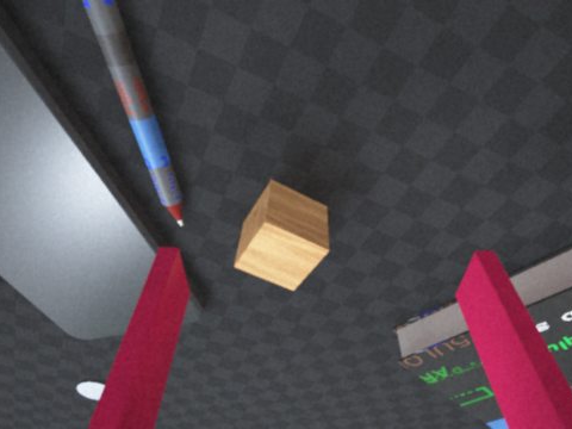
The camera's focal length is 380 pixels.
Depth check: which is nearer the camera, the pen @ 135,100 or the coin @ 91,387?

The pen, by the look of it.

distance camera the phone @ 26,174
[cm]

Roughly 12.8 cm.

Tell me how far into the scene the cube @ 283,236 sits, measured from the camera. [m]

It's 0.119 m away.

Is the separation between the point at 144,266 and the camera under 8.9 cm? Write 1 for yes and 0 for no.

0

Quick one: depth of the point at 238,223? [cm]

14.7 cm from the camera.

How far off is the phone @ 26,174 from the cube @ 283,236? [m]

approx 0.087 m

